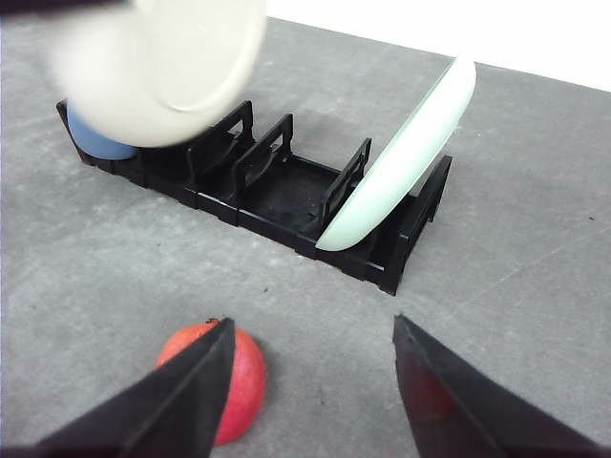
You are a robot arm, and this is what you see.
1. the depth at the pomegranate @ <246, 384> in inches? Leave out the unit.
11.0
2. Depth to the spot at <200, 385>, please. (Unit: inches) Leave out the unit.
3.6
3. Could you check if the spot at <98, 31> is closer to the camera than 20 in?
yep
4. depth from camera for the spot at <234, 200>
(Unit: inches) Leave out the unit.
16.8
